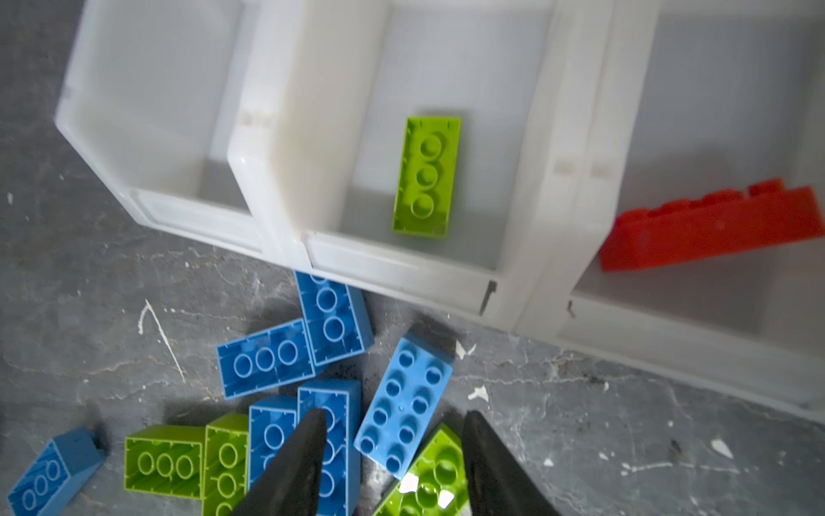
Considering the red brick at <714, 228> and the green brick at <426, 176>, the object farther from the gripper's fingertips is the red brick.
The vertical direction in the picture that takes the red brick at <714, 228> to the white bins at <276, 147> is up.
For the white bins at <276, 147> to get to the red brick at <714, 228>, it must be dragged across the image to the right.
